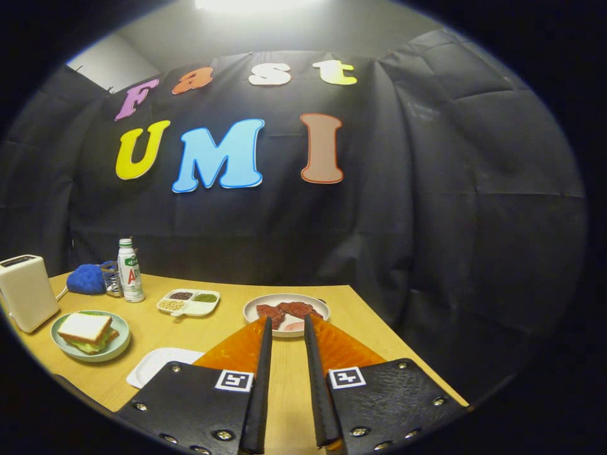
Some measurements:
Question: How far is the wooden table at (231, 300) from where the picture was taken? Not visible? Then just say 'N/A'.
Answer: 53.5 cm.

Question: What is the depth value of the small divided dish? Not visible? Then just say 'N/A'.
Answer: 45.4 cm.

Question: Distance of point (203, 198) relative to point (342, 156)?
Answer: 52.2 cm.

